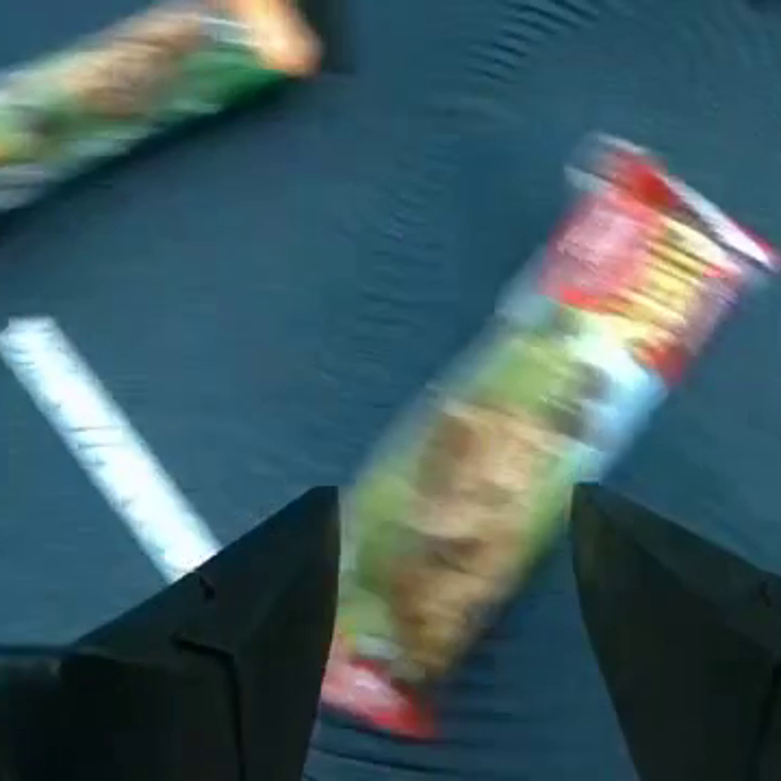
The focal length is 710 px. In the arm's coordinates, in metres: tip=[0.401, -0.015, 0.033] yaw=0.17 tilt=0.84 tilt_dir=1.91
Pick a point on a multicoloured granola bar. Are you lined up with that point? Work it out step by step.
Multicoloured granola bar: pixel (541, 434)
Spot straight below the gripper: (473, 555)
Gap right in the picture ≈ 0.014 m
Gap up in the picture ≈ 0.022 m
Picture right, in the arm's axes = (cos(yaw), sin(yaw)) = (cos(0.17), sin(0.17)) = (0.986, 0.169)
Picture up, in the arm's axes = (-sin(yaw), cos(yaw)) = (-0.169, 0.986)
Move = gap right * picture right + gap up * picture up = 0.014 * (0.986, 0.169) + 0.022 * (-0.169, 0.986) = (0.010, 0.024) m
New position = tip + move = (0.401, -0.015) + (0.010, 0.024) = (0.411, 0.009) m
Distance to move = sqrt(0.010^2 + 0.024^2) = 0.026 m
Lined up (within 0.02 m)? 0.026 >= 0.02, so no
